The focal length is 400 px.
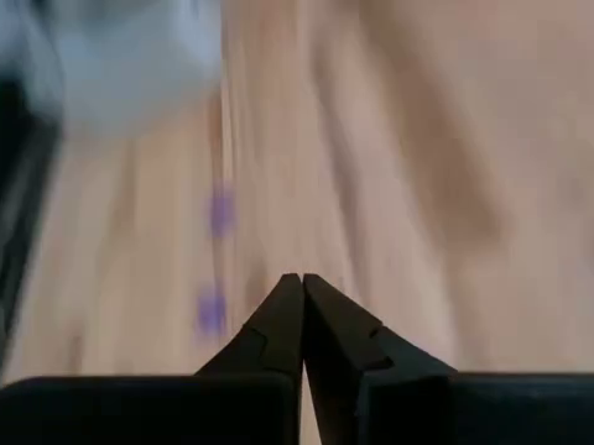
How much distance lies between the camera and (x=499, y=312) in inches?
7.94

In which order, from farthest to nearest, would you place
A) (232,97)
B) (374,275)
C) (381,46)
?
(232,97) > (381,46) > (374,275)

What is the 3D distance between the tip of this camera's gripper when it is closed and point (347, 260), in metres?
0.138

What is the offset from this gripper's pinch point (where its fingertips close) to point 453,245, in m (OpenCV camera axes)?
(0.082, -0.006, 0.115)

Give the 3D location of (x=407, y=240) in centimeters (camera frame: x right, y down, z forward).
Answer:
(6.3, 1.0, 23.6)

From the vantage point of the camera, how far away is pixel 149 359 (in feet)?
0.882

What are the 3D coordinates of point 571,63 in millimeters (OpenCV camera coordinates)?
(160, -93, 245)

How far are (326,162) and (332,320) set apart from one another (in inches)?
8.53

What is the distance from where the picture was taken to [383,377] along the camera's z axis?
0.186ft

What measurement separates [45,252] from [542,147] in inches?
16.29

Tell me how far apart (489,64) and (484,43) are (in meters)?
0.020

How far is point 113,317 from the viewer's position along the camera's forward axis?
30.0 centimetres

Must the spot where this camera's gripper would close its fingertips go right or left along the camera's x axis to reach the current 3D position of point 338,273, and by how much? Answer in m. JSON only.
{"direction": "right", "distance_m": 0.022}

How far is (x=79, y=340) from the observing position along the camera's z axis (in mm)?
303

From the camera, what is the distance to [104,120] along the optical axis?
411 mm

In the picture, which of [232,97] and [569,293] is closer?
[569,293]

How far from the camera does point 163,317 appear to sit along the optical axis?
0.280m

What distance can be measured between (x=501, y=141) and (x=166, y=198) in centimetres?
25.0

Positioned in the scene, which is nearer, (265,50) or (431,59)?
(431,59)

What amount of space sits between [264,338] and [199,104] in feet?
1.136

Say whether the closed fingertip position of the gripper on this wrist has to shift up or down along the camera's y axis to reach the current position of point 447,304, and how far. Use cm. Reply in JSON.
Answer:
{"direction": "down", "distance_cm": 2.4}

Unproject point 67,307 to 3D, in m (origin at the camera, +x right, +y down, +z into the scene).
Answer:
(-0.195, 0.072, 0.325)

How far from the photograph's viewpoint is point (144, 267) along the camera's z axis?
310 millimetres

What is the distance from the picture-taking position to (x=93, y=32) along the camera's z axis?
45.3 centimetres

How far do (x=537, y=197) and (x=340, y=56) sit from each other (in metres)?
0.186

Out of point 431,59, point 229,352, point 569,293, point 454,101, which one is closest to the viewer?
point 229,352

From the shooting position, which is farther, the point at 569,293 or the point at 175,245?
the point at 175,245
